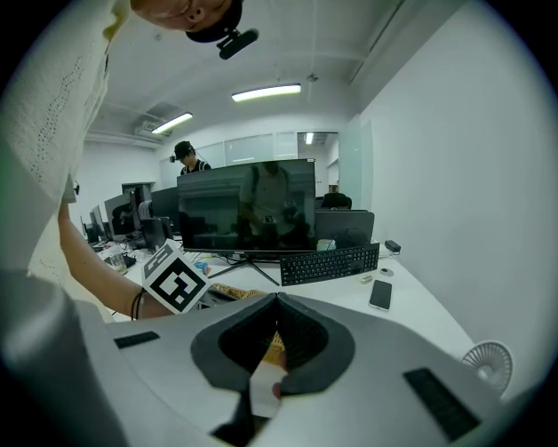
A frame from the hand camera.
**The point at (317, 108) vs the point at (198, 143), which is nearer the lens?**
the point at (317, 108)

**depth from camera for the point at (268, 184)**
0.49 metres

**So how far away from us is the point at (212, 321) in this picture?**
0.06 metres

